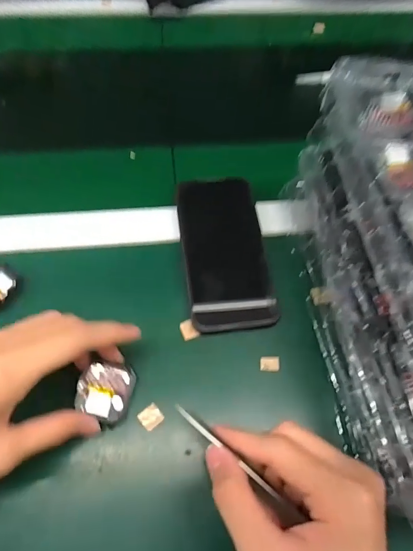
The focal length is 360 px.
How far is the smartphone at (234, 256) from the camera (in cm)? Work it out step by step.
Opposite edges: (217, 180), (237, 330)
Actual size across the view: about 14.2 cm
Size in pixels = sqrt((237 - 217)^2 + (330 - 180)^2) = 151 px
Depth = focal length * actual size / size in pixels = 360 * 14.2 / 151 = 33.9 cm
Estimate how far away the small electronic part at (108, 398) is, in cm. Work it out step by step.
Opposite edges: (122, 365), (104, 425)
Actual size across the view: about 4.8 cm
Size in pixels = sqrt((122 - 104)^2 + (425 - 365)^2) = 63 px
Depth = focal length * actual size / size in pixels = 360 * 4.8 / 63 = 27.4 cm
